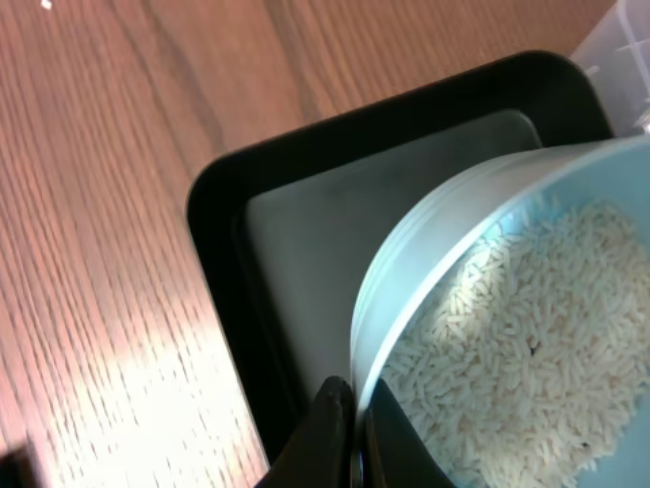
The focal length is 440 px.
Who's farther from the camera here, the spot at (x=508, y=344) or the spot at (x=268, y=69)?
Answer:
spot at (x=268, y=69)
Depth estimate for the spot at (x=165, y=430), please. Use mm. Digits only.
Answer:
218
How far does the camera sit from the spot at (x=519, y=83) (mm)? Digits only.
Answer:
215
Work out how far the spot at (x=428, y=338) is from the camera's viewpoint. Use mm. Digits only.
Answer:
119
